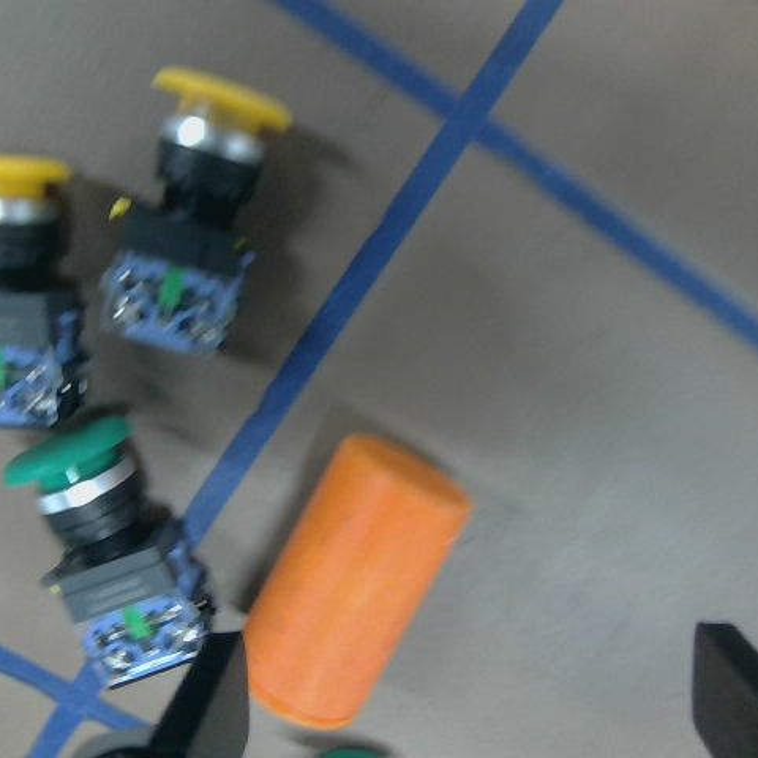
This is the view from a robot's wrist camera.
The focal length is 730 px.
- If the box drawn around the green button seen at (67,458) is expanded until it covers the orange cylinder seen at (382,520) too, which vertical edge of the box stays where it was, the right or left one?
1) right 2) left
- 2
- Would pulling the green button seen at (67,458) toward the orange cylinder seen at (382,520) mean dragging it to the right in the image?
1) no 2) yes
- 2
